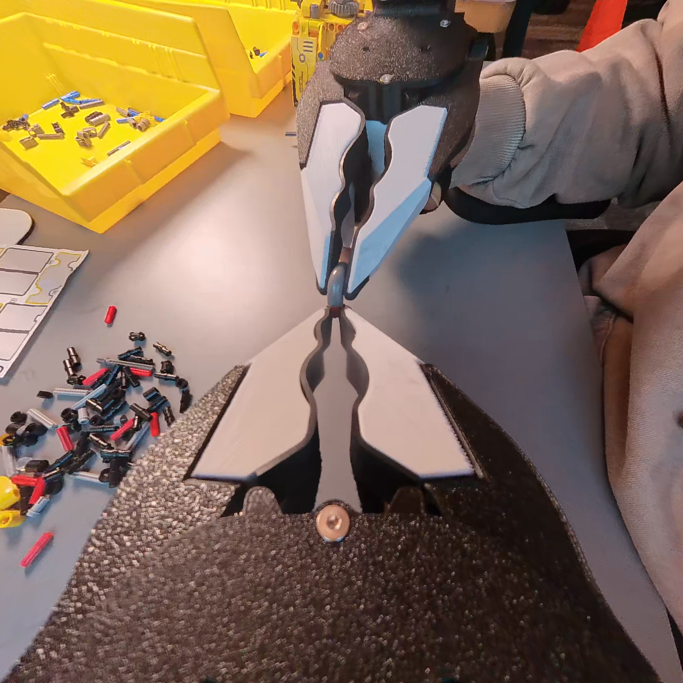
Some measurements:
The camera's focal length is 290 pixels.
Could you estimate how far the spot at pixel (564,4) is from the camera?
I'd say 2350 mm.
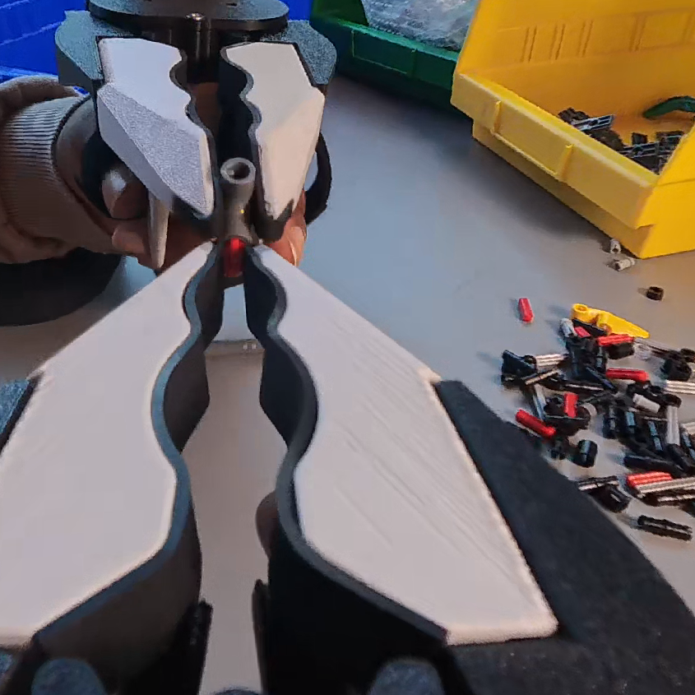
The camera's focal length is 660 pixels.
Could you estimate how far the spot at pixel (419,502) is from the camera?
I'd say 80 mm.
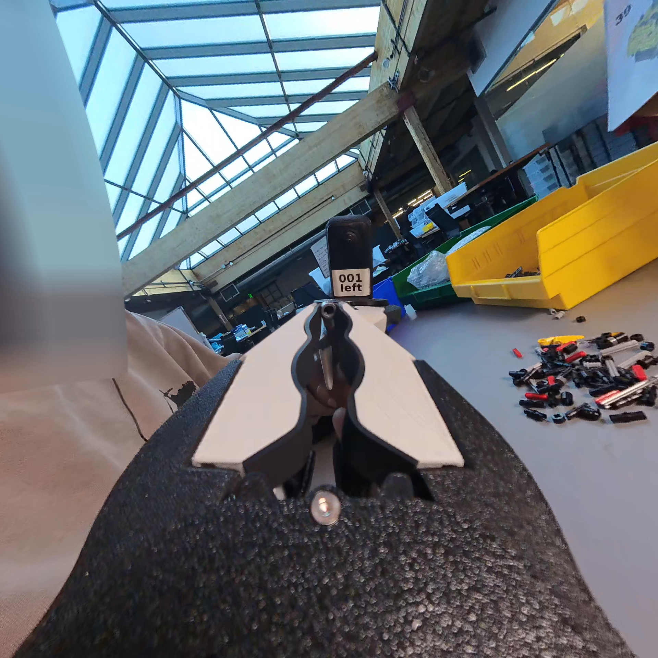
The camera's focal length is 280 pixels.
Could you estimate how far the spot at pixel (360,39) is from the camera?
I'd say 4755 mm.
